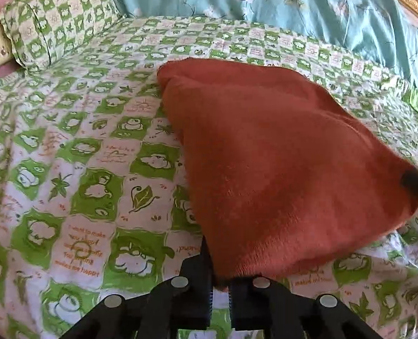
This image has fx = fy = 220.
Estimate how far from the lens the bed seen at (83,166) is. Give it in millimetres. Answer in JSON. Answer: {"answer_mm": 174}
Estimate how far from the lens the point at (51,165) is. Give it in millimetres. Answer in JSON. Answer: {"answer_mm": 169}
Estimate how far from the lens the point at (83,285) is. Give it in millimetres. Answer in JSON. Answer: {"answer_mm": 106}
Estimate how far from the lens the point at (188,80) is. Give it in millimetres. Answer in JSON. Answer: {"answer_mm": 269}
